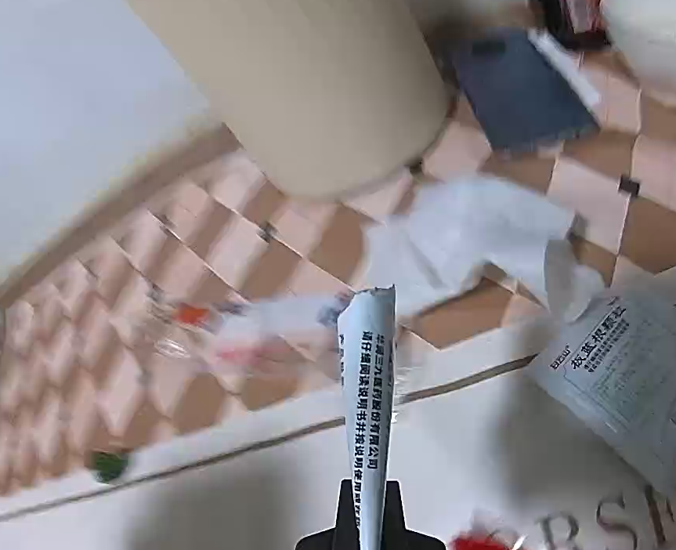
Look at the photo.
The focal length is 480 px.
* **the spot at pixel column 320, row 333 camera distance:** 282 millimeters
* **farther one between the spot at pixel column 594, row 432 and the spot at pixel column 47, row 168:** the spot at pixel column 47, row 168
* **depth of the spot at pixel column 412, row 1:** 389 millimeters
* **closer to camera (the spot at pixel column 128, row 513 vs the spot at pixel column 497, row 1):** the spot at pixel column 128, row 513
